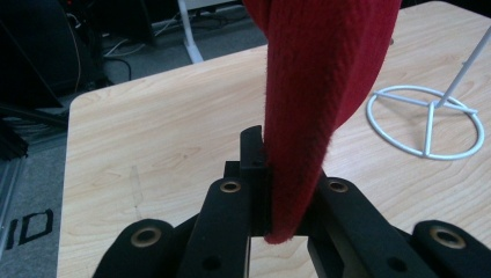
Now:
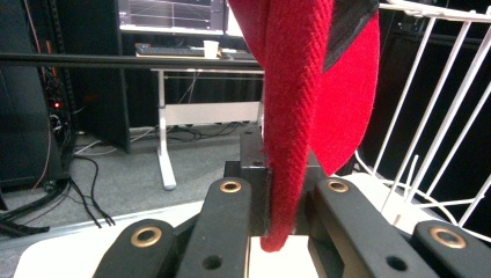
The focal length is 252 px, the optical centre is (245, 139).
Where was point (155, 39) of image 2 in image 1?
out of view
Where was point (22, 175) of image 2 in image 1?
[64, 78]
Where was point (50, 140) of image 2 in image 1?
[75, 38]
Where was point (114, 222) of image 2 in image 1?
[158, 113]
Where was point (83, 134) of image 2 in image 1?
[107, 37]
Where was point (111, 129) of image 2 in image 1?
[131, 21]
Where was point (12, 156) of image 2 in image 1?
[47, 60]
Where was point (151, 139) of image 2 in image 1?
[175, 32]
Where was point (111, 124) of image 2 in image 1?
[130, 16]
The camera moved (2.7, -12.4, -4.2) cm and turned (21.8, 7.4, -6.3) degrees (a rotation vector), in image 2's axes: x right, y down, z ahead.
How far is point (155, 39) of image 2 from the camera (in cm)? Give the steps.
Match in image 1: out of view, so can't triangulate
Depth by eye ≈ 140.6 cm
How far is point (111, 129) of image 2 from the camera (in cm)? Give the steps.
Match in image 1: (131, 21)
Lens distortion: small
Without the rotation = (131, 21) rotated by (-21.8, -7.4, 6.3) degrees = (112, 108)
Disparity in y = 108 − 129 = -21 px
Pixels from centre = 108 − 139 = -31 px
Depth = (focal length × move down − pixels from centre × move ahead) ÷ disparity = (252 × (-12.4) − (-31) × (-4.2)) ÷ (-21) = (-3124.8 − 130.2) ÷ (-21) = -3255 ÷ (-21) = 155.0 cm
